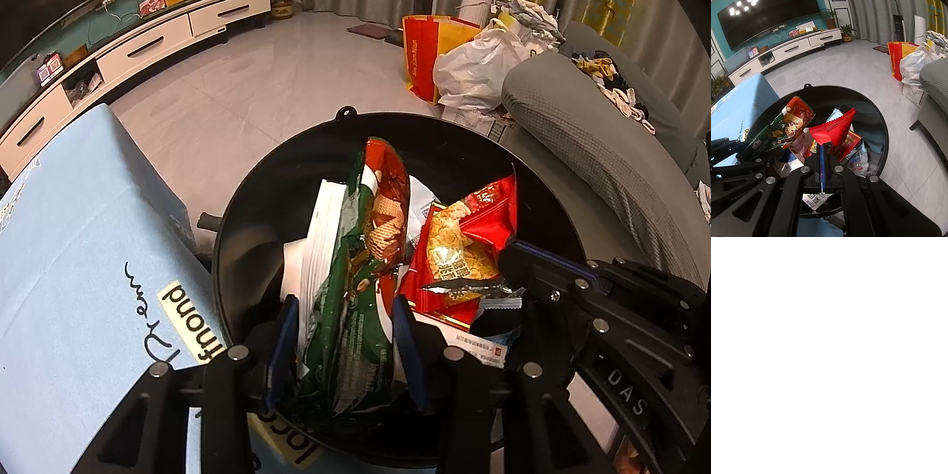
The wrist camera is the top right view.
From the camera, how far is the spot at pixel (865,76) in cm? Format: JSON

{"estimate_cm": 94.5}

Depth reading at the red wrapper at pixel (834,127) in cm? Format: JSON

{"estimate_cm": 13.4}

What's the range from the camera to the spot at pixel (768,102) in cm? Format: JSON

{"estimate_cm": 33.8}

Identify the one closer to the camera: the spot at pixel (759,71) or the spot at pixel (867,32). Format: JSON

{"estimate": "spot at pixel (759,71)"}

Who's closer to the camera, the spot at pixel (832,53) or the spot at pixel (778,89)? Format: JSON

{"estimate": "spot at pixel (778,89)"}

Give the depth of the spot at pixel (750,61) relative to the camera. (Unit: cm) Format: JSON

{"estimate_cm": 120.4}

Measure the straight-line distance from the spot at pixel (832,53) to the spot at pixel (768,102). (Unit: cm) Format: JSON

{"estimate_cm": 147.4}

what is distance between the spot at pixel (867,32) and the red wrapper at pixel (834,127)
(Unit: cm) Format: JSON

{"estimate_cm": 238.6}

